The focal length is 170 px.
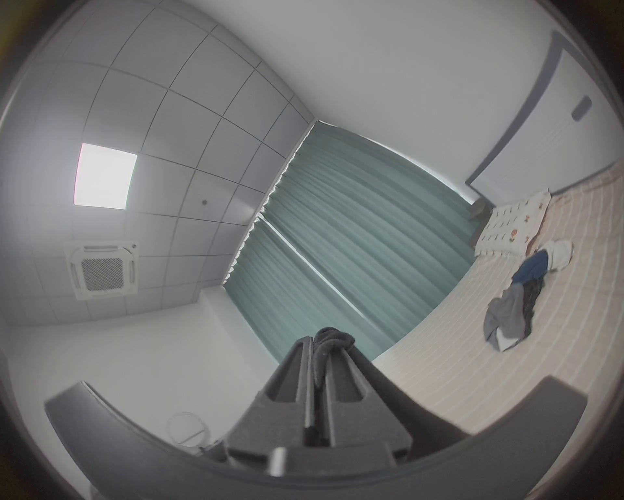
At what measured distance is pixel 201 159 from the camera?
1441 millimetres

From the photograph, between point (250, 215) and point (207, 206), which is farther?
point (250, 215)

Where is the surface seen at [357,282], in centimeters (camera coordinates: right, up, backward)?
(52.6, -35.8, -186.0)

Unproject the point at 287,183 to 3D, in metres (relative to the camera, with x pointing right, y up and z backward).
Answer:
(-0.352, 0.966, -2.331)

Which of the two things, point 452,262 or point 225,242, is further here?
point 225,242

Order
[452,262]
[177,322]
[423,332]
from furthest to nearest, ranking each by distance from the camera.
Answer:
[177,322], [452,262], [423,332]

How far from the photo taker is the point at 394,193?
166.8 cm

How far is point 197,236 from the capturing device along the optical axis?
6.611 ft

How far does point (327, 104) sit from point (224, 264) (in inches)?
112.39

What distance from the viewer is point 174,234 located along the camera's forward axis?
173.3 centimetres

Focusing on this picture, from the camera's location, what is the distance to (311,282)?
2142mm

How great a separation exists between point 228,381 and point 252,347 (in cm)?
66.1

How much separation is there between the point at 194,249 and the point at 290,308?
162.3 cm

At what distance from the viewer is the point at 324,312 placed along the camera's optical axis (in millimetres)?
2048

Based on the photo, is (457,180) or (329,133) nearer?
(457,180)

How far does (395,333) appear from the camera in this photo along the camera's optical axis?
64.55 inches

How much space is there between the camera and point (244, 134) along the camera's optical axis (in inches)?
62.92

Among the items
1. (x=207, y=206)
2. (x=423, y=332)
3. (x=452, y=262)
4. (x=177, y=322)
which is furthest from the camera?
(x=177, y=322)

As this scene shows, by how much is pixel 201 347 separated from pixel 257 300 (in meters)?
1.208

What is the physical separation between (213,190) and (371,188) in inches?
73.62

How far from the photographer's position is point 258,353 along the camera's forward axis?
239.0 cm

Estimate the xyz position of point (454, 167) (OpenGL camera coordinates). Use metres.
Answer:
(1.204, 0.696, -1.056)

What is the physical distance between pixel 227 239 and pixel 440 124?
2.841 meters
